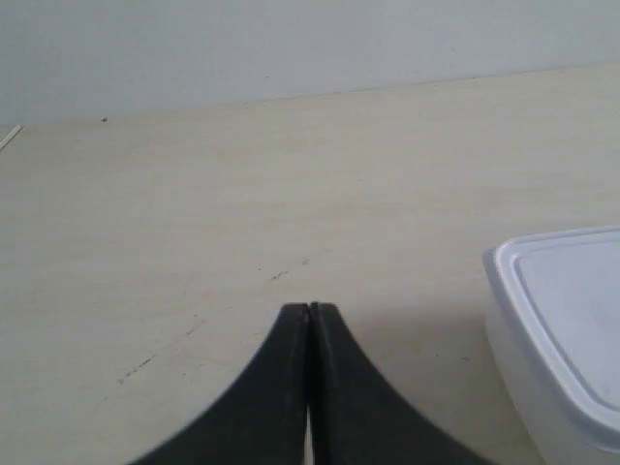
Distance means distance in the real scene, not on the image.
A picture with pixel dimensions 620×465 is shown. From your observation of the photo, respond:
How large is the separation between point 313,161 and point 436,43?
0.258 meters

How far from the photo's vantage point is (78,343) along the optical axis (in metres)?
0.344

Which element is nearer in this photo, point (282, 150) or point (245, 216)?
point (245, 216)

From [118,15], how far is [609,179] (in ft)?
1.876

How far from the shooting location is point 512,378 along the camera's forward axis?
0.279 meters

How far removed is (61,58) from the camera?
62.2cm

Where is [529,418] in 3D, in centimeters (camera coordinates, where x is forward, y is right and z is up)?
(26.1, 12.0, -11.2)

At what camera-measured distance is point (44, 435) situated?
0.289 meters

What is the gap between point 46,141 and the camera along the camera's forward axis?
627 millimetres

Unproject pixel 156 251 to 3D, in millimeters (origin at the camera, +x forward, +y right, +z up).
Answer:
(421, -134, -36)

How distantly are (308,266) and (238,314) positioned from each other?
0.069 metres

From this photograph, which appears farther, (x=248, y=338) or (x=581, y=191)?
(x=581, y=191)

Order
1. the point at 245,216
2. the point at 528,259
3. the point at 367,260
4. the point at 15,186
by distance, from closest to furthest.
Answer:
the point at 528,259, the point at 367,260, the point at 245,216, the point at 15,186

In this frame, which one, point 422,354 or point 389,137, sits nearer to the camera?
point 422,354

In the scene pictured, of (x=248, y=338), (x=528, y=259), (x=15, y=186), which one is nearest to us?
(x=528, y=259)

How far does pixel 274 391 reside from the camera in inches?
3.03

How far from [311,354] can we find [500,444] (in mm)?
218

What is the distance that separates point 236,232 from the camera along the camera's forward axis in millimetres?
433

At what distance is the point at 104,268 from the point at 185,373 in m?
0.143

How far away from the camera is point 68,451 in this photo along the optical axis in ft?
0.916

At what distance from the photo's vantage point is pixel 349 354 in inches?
3.56

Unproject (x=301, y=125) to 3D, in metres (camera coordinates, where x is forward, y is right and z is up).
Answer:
(0.597, -0.008, 0.107)

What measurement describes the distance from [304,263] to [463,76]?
41.9 cm
